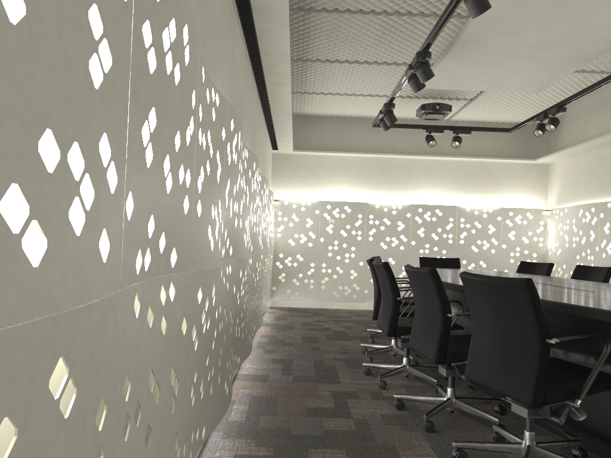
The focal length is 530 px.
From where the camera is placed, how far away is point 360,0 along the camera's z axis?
356 centimetres

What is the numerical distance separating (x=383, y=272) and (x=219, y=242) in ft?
4.80

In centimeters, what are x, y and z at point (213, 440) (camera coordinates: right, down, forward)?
(-39, 90, 224)

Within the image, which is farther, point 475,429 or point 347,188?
point 347,188

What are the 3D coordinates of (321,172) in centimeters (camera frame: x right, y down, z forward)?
(22, -76, 703)

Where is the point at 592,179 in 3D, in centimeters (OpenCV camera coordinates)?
(327, -56, 603)

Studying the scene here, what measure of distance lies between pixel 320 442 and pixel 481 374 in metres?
0.74

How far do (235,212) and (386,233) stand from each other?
4532mm

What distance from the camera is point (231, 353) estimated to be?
2509 mm

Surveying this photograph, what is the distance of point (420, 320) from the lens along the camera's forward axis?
268cm

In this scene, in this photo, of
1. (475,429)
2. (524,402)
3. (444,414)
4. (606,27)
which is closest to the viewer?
(524,402)

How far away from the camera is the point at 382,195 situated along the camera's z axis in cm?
704

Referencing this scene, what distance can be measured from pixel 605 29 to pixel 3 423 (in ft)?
11.5

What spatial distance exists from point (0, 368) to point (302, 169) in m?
6.59

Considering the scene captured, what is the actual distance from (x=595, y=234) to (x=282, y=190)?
3.73 meters

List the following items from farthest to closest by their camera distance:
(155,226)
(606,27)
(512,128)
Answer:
(512,128) > (606,27) > (155,226)

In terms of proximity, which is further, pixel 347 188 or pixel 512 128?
pixel 347 188

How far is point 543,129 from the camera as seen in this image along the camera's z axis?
471 cm

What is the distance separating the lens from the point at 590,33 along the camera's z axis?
124 inches

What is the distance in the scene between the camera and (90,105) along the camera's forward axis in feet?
2.40

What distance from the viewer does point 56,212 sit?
0.62m

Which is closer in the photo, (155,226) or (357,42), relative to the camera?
(155,226)

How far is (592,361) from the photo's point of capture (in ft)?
7.46
